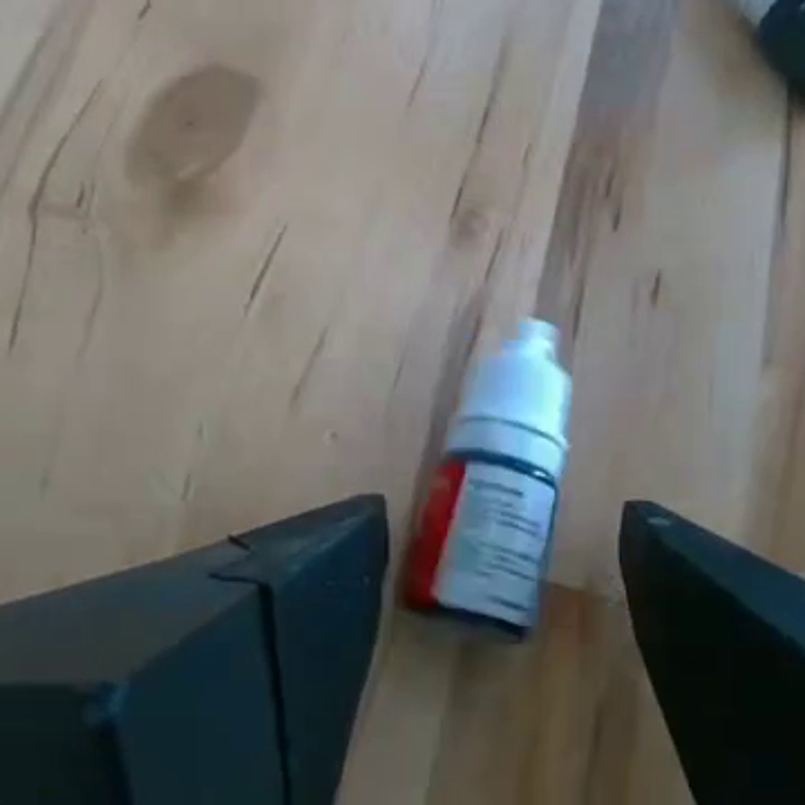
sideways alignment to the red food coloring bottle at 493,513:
Left by 0.4 centimetres.
